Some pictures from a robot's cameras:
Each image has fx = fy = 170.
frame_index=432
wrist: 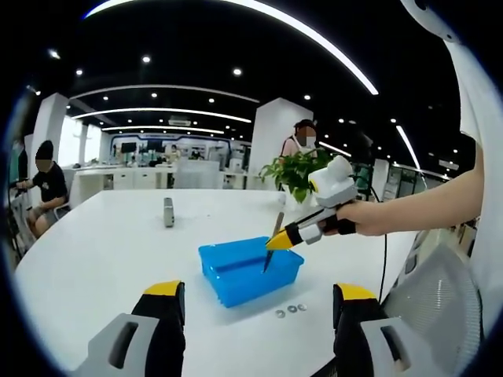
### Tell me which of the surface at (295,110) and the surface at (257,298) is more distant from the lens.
the surface at (295,110)

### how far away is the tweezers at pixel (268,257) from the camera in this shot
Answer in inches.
about 11.5in

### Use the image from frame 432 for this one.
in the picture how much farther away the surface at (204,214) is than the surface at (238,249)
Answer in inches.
about 11.3in

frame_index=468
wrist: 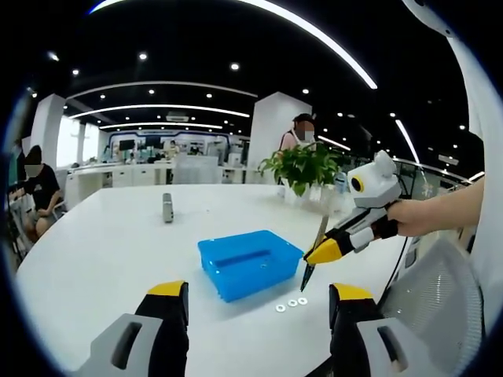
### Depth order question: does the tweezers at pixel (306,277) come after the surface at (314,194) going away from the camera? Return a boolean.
false

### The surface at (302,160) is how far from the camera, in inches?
about 28.3in

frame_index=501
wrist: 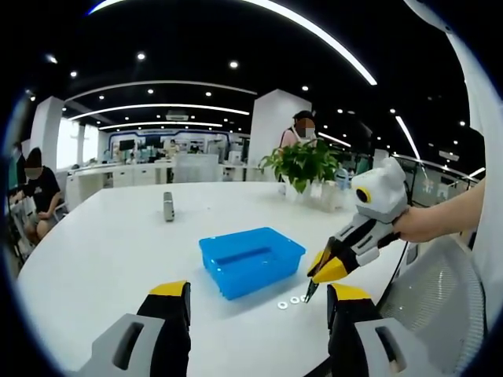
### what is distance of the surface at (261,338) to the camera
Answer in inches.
about 6.4in

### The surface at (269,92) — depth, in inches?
about 118.4in

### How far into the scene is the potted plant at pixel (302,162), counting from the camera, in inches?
about 27.5in

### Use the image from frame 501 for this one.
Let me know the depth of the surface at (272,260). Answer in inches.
about 13.4in

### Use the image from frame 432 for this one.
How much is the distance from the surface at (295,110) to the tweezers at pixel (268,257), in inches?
about 139.8in

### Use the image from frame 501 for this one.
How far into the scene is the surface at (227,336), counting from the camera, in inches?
about 6.2in

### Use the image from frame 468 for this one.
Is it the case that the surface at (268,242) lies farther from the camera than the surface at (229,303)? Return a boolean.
true

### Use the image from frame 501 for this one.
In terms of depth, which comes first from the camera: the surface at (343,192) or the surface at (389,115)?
the surface at (343,192)

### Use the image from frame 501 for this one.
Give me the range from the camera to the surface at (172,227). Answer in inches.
about 16.9in

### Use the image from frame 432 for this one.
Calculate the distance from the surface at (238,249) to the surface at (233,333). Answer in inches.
about 7.1in

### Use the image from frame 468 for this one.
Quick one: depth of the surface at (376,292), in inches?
about 9.5in

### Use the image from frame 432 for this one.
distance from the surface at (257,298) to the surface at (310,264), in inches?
about 7.2in

